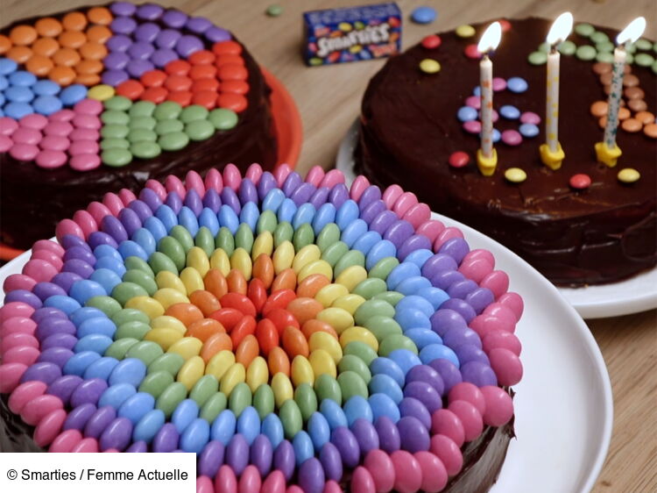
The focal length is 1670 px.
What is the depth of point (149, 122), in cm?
106.7
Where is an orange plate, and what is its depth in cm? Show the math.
Pixel: (285, 121)
Opposite edges: (265, 68), (294, 166)
Apparent size = sqrt((294 - 265)^2 + (166 - 68)^2) = 102 px
True size: about 6.9 cm
Distance from the camera = focal length * true size / apparent size = 1670 * 6.9 / 102 = 113.0 cm
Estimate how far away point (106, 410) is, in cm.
80.5
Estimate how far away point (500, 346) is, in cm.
83.7
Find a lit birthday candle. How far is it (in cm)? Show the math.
Pixel: (552, 93)
Opposite edges: (548, 167), (559, 16)
Apparent size = sqrt((559 - 548)^2 + (167 - 16)^2) = 151 px
True size: about 9.0 cm
Distance from the camera = focal length * true size / apparent size = 1670 * 9.0 / 151 = 99.5 cm
